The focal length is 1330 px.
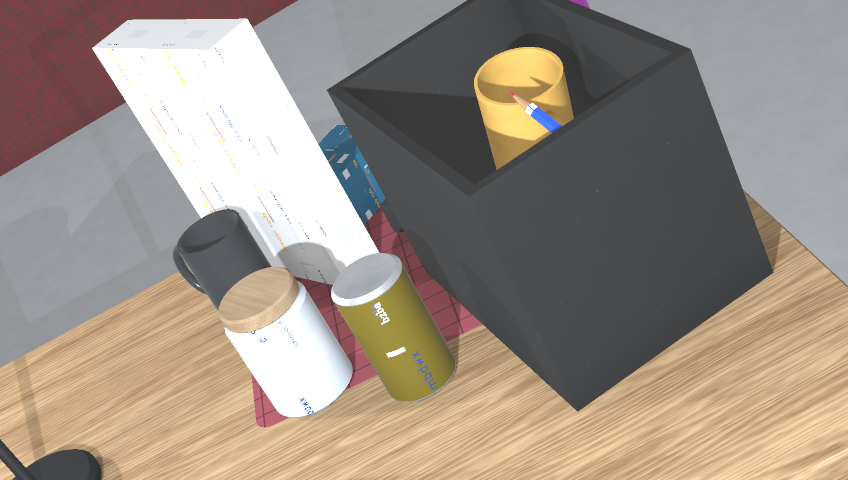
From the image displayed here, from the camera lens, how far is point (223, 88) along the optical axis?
1232mm

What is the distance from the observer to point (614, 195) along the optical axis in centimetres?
99.8

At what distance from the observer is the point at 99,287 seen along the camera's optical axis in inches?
142.17

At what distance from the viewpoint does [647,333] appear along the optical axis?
1.06m

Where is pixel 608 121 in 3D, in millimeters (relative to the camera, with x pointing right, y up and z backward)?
(135, 86, -972)

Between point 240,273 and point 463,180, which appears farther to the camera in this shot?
point 240,273

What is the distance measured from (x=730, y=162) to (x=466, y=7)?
31.2cm

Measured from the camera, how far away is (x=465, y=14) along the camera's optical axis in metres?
1.22

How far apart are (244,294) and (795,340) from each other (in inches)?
18.58

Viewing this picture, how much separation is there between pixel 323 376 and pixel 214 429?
14.0 cm

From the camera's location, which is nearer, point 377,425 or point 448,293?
point 377,425

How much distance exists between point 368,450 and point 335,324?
204 mm

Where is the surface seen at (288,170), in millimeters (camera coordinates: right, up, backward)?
(-130, 67, -1278)

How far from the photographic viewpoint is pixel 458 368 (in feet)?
3.83

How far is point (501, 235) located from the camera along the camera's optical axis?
0.97 meters

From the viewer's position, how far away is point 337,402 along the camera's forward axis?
1.21 m

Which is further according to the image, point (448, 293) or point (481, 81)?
point (448, 293)
